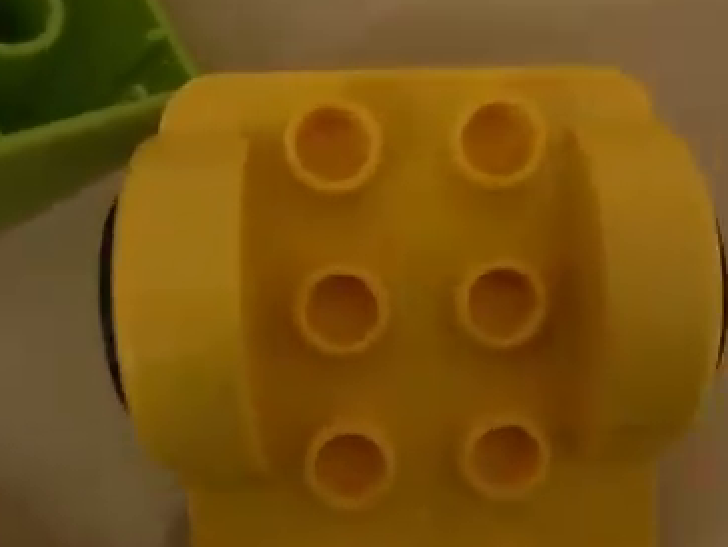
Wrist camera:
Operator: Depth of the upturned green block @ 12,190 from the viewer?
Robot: I'd estimate 89 millimeters.
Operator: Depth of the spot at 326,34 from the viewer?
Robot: I'd estimate 99 millimeters.
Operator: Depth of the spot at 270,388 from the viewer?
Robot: I'd estimate 74 millimeters.
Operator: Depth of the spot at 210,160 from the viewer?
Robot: I'd estimate 70 millimeters.
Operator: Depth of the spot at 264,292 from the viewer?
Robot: I'd estimate 73 millimeters.
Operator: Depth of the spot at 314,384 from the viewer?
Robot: I'd estimate 74 millimeters.
